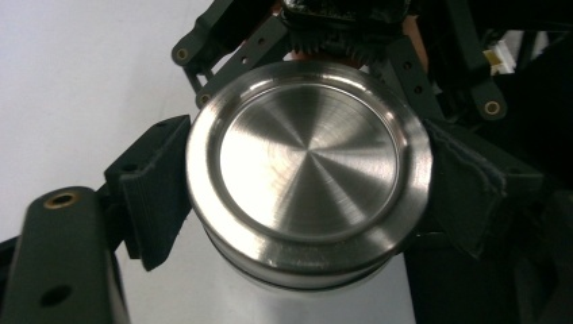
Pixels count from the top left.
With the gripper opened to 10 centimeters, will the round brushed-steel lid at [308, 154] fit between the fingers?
yes
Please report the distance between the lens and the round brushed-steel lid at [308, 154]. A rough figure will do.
about 8 centimeters
